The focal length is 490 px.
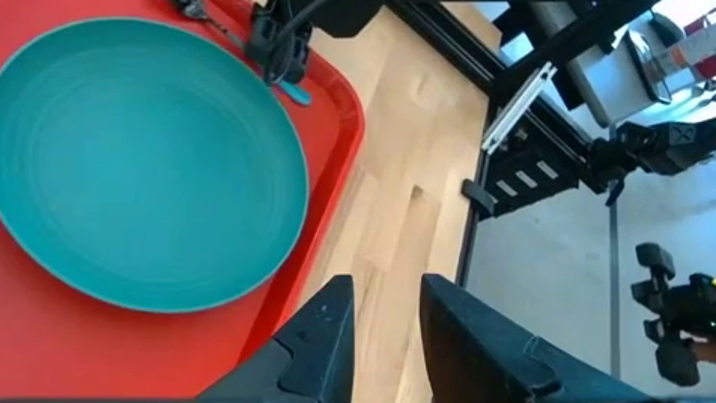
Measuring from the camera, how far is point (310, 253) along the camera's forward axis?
45.1 cm

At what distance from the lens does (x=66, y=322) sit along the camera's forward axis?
1.100ft

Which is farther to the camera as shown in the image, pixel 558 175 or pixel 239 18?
pixel 558 175

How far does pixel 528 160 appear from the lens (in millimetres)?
868

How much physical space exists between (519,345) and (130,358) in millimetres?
351

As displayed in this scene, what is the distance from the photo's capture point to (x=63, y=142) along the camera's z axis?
1.208ft

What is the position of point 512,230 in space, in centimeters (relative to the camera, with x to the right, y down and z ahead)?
(68.0, 13.1, 217.2)

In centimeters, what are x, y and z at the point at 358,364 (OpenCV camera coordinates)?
(0.0, 15.8, 46.7)

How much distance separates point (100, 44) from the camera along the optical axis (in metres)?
0.404

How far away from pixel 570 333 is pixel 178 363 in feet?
6.985

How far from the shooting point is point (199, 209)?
0.415 m

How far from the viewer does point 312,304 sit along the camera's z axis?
87 mm

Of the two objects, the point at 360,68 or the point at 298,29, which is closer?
the point at 298,29

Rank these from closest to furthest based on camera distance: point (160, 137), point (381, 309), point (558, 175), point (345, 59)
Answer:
1. point (160, 137)
2. point (381, 309)
3. point (345, 59)
4. point (558, 175)

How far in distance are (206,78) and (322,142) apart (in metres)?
0.142

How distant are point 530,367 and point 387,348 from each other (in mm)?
449

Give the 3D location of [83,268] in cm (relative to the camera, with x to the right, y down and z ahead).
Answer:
(-19.4, 4.7, 33.5)

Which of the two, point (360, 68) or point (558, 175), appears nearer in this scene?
point (360, 68)

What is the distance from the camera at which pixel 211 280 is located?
387mm

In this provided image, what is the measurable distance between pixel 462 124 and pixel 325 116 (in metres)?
0.248

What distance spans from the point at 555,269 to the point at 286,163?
206.5 centimetres

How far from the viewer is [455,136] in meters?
0.699

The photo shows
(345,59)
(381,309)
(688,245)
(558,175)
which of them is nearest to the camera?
(381,309)
